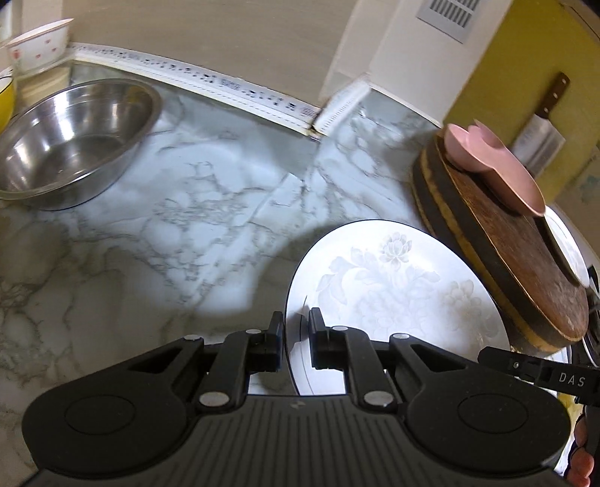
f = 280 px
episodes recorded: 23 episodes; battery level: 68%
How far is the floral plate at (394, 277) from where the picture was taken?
Close to 21.3 cm.

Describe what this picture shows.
A black gripper holds a white plate with a floral pattern over a marble-patterned counter, with a metal bowl on the left and a pink dish on a thick wooden block on the right.

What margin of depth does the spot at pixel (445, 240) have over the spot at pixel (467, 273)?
Something like 5.2 cm.

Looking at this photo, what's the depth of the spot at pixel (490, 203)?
Its depth is about 25.9 cm.

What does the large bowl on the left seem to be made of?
The large bowl seems to be made of shiny metal, such as stainless steel.

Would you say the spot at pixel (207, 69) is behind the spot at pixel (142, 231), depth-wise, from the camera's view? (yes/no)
yes

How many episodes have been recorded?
23 episodes have been recorded.

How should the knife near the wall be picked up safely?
By its handle, away from the blade.

